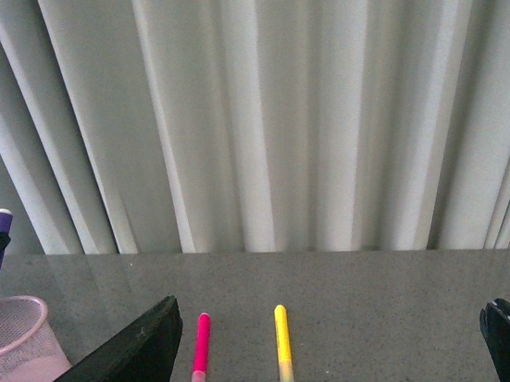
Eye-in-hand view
(1) I'd like to know the vertical offset, gripper frame, from my fingers' line to the yellow marker at pixel (x=283, y=349).
Solution: down by 286mm
(2) What's the left-right and up-down distance between where the gripper is pointing and the pink pen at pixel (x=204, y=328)?
Solution: left by 129mm, then down by 286mm
(3) What's the left-right separation from the fingertips to the yellow marker at pixel (x=283, y=349)?
Solution: left by 24mm
(4) i need the depth for the yellow marker at pixel (x=283, y=349)
Solution: 450mm
(5) If the gripper moves 200mm in the direction it points, is it still short of the pink pen, or not? Yes or no?
Solution: yes
